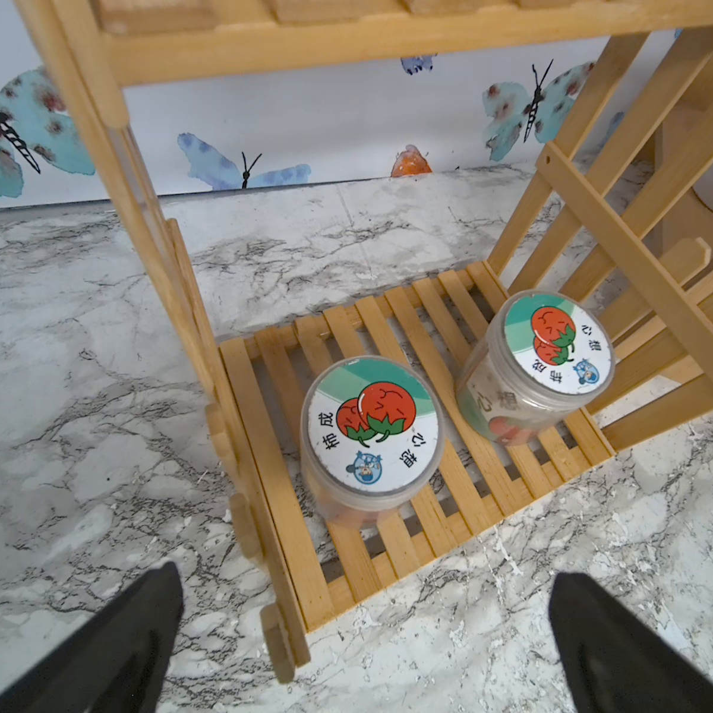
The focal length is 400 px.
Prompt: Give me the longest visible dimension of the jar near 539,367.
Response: About 111 mm.

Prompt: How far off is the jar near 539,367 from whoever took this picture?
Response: About 257 mm.

